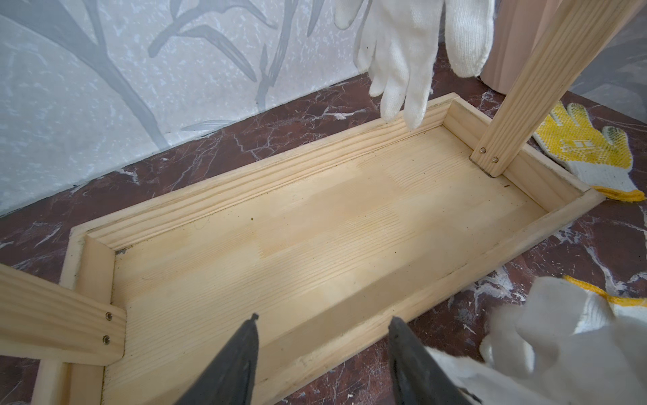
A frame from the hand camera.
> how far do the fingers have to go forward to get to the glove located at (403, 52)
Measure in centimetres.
15.3
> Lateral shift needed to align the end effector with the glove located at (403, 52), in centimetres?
right: 6.6
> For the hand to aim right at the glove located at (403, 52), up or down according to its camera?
up
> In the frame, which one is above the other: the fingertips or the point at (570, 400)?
the fingertips
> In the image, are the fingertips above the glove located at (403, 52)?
no
